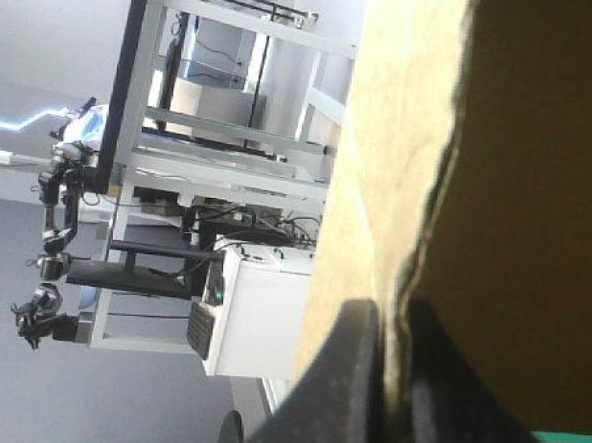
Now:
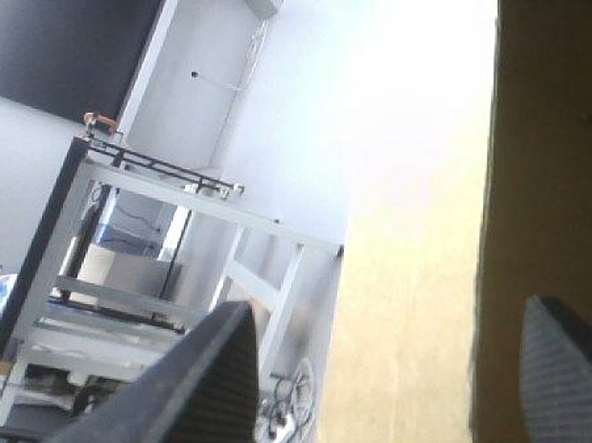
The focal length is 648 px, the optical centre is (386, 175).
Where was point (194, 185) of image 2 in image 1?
[269, 15]
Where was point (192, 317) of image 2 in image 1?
[282, 144]
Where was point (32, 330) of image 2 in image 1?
[132, 156]
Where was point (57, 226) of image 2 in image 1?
[137, 55]
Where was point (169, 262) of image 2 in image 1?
[254, 94]
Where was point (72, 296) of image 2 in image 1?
[168, 127]
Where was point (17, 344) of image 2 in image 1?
[121, 168]
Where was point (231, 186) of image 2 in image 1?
[305, 15]
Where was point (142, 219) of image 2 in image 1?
[223, 53]
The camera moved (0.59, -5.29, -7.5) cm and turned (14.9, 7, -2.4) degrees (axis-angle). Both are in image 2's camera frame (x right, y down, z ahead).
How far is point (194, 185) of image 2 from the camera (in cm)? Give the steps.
Match in image 1: (269, 15)
Lens distortion: small
Corrected for the turn = (269, 15) rotated by (-14.9, -7, 2.4) degrees = (193, 178)
Parallax in y = 178 − 185 = -7 px, too small to triangulate
Estimated depth ≈ 512.7 cm
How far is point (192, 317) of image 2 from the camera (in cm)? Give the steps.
Match in image 1: (282, 144)
Lens distortion: small
Corrected for the turn = (282, 144) rotated by (-14.9, -7, 2.4) degrees = (193, 310)
Parallax in y = 310 − 317 = -7 px, too small to triangulate
Estimated depth ≈ 365.4 cm
